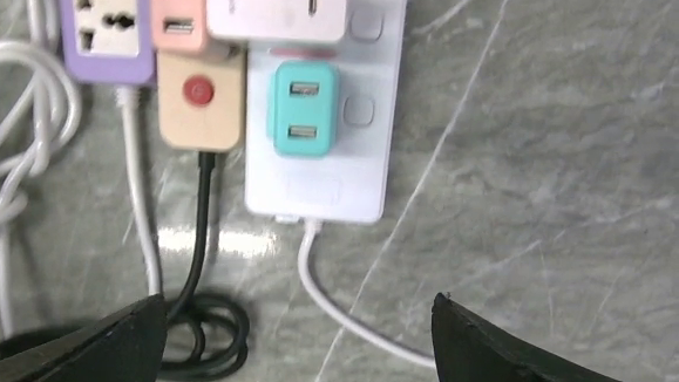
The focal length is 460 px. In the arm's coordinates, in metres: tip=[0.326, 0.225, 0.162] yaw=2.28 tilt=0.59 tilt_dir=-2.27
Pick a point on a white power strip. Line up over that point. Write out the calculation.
White power strip: pixel (339, 186)
Where the gripper would land: (328, 224)
Offset right in the picture ≈ 0.006 m
Offset up in the picture ≈ 0.021 m
Picture right, in the arm's axes = (cos(yaw), sin(yaw)) = (cos(2.28), sin(2.28)) = (-0.651, 0.759)
Picture up, in the arm's axes = (-sin(yaw), cos(yaw)) = (-0.759, -0.651)
Move = offset right × picture right + offset up × picture up = 0.006 × (-0.651, 0.759) + 0.021 × (-0.759, -0.651) = (-0.020, -0.009) m
New position = tip + move = (0.326, 0.225) + (-0.020, -0.009) = (0.306, 0.216) m
Distance to move = √((-0.020)² + (-0.009)²) = 0.022 m
Already lined up (within 0.02 m)? 0.022 ≥ 0.02, so no
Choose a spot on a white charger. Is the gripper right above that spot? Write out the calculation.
White charger: pixel (255, 7)
Where the gripper would land: (328, 224)
Offset right in the picture ≈ -0.024 m
Offset up in the picture ≈ 0.101 m
Picture right, in the arm's axes = (cos(yaw), sin(yaw)) = (cos(2.28), sin(2.28)) = (-0.651, 0.759)
Picture up, in the arm's axes = (-sin(yaw), cos(yaw)) = (-0.759, -0.651)
Move = offset right × picture right + offset up × picture up = -0.024 × (-0.651, 0.759) + 0.101 × (-0.759, -0.651) = (-0.061, -0.084) m
New position = tip + move = (0.326, 0.225) + (-0.061, -0.084) = (0.265, 0.141) m
Distance to move = √((-0.061)² + (-0.084)²) = 0.104 m
Lined up (within 0.02 m)? 0.104 ≥ 0.02, so no
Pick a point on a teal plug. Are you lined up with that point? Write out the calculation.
Teal plug: pixel (305, 93)
Where the gripper would land: (328, 224)
Offset right in the picture ≈ -0.007 m
Offset up in the picture ≈ 0.069 m
Picture right, in the arm's axes = (cos(yaw), sin(yaw)) = (cos(2.28), sin(2.28)) = (-0.651, 0.759)
Picture up, in the arm's axes = (-sin(yaw), cos(yaw)) = (-0.759, -0.651)
Move = offset right × picture right + offset up × picture up = -0.007 × (-0.651, 0.759) + 0.069 × (-0.759, -0.651) = (-0.048, -0.050) m
New position = tip + move = (0.326, 0.225) + (-0.048, -0.050) = (0.278, 0.175) m
Distance to move = √((-0.048)² + (-0.050)²) = 0.069 m
Lined up (within 0.02 m)? 0.069 ≥ 0.02, so no
